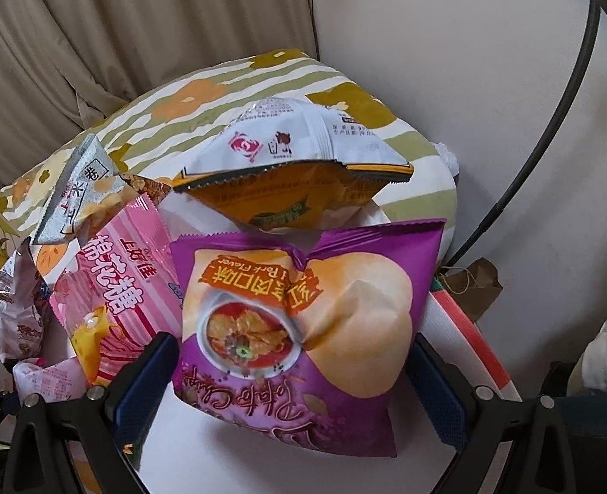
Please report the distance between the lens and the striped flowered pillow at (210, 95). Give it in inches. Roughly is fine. Roughly 27 inches.
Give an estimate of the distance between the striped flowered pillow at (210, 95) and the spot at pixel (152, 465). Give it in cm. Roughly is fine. Roughly 86 centimeters.
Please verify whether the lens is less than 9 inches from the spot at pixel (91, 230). Yes.
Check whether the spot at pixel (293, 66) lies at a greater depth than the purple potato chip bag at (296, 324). Yes.
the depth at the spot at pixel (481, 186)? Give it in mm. Roughly 515 millimeters.
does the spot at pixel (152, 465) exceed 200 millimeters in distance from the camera No.
